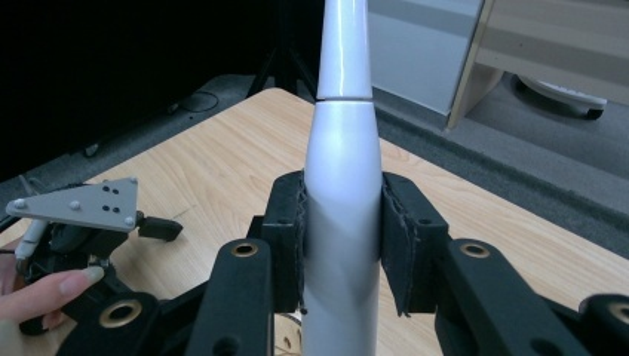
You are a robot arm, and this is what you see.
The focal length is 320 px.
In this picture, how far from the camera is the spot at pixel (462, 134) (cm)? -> It's 139 centimetres away.
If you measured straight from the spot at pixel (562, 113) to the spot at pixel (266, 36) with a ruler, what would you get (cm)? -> 146 centimetres
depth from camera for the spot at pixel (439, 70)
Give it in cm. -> I'd estimate 130 centimetres.
